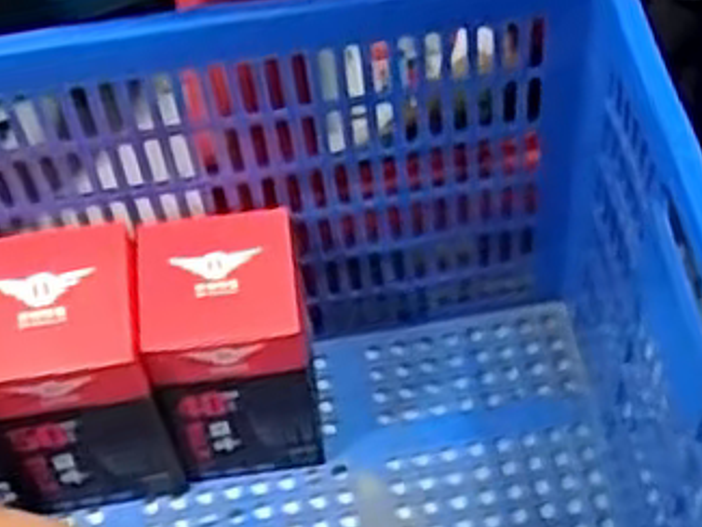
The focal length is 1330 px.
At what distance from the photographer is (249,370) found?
1.023 meters

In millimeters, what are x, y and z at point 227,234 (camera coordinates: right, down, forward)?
(-95, -22, 1046)

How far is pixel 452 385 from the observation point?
3.986 ft

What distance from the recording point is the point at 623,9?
0.931m

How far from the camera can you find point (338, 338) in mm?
1242

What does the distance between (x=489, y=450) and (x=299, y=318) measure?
25.9 cm

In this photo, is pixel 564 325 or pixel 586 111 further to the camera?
pixel 564 325

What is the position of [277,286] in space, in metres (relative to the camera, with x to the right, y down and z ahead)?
(-0.055, 0.018, 1.018)

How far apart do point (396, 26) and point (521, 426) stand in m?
0.412

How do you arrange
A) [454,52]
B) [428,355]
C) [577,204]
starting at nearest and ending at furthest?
[454,52], [577,204], [428,355]

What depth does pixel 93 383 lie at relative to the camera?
38.97 inches

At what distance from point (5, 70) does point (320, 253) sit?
318 millimetres

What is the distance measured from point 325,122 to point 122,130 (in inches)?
5.85

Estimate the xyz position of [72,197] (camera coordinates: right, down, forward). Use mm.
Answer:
(-212, -50, 1040)

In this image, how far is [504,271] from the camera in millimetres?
1245

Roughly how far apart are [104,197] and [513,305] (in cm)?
41.2

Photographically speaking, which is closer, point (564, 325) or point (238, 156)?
point (238, 156)

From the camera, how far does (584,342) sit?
1.234 metres

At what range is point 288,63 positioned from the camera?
957mm

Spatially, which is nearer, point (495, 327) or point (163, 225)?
point (163, 225)

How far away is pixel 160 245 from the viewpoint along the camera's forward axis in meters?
1.042

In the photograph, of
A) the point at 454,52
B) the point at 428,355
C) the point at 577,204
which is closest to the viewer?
the point at 454,52

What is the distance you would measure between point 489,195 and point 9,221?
0.384m
